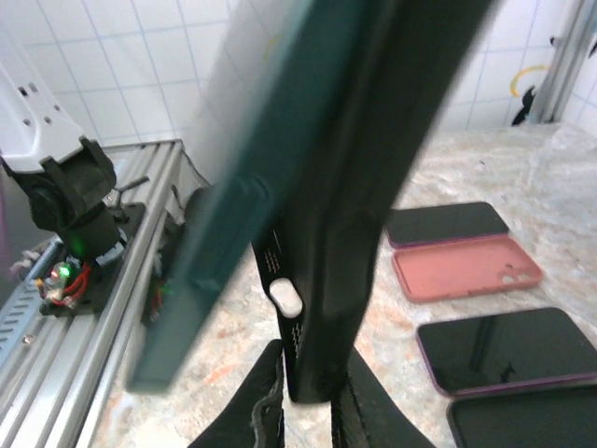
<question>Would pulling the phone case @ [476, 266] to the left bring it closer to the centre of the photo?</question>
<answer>yes</answer>
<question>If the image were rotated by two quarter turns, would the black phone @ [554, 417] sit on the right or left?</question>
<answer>left</answer>
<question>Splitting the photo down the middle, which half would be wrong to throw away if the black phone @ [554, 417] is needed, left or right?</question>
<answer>right</answer>
